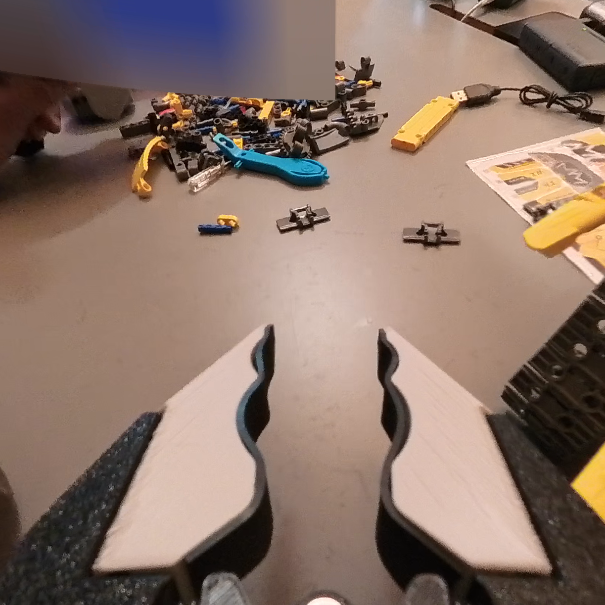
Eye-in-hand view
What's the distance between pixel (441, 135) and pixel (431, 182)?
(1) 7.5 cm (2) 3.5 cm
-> 1
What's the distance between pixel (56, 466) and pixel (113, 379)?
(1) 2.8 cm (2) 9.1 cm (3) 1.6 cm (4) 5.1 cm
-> 4
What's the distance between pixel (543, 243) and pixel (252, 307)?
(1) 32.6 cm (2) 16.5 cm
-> 2
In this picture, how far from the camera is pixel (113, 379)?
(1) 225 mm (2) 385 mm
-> 1
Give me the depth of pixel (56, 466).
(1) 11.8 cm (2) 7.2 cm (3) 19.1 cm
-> 3
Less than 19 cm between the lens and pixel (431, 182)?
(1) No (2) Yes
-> 1
